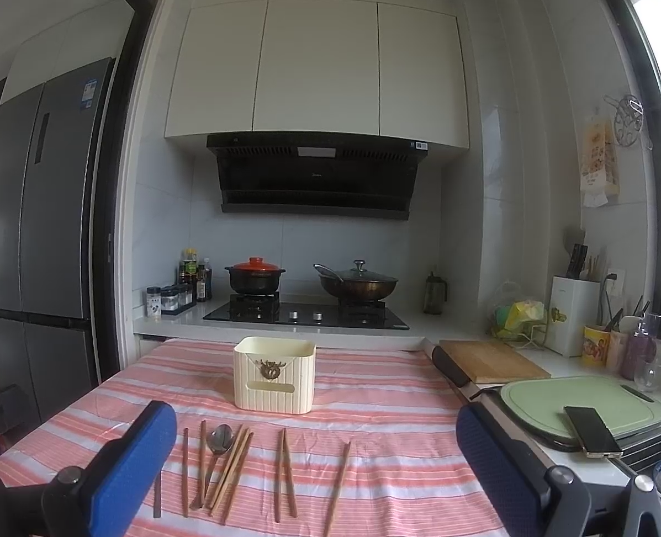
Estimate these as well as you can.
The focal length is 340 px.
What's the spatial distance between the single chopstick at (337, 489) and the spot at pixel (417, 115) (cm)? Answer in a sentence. The direct distance between the single chopstick at (337, 489) and the spot at pixel (417, 115) works out to 131.8 centimeters.
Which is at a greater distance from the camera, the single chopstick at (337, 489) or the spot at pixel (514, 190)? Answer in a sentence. Ranking the single chopstick at (337, 489) and the spot at pixel (514, 190) by depth, the farther comes out as the spot at pixel (514, 190).
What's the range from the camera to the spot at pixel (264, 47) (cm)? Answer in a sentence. Along the camera's viewing axis, the spot at pixel (264, 47) is 122.2 centimeters out.
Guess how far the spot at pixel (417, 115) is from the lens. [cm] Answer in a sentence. The spot at pixel (417, 115) has a depth from the camera of 126.0 centimeters.
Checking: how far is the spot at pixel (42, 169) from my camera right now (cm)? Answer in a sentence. Relative to the camera, the spot at pixel (42, 169) sits at a depth of 97.5 centimeters.
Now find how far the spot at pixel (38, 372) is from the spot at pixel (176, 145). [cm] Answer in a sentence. distance from the spot at pixel (176, 145) to the spot at pixel (38, 372) is roughly 119.3 centimeters
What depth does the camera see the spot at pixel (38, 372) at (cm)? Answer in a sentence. In camera coordinates, the spot at pixel (38, 372) has a depth of 100.7 centimeters.
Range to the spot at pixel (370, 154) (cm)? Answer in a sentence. Relative to the camera, the spot at pixel (370, 154) sits at a depth of 134.9 centimeters.
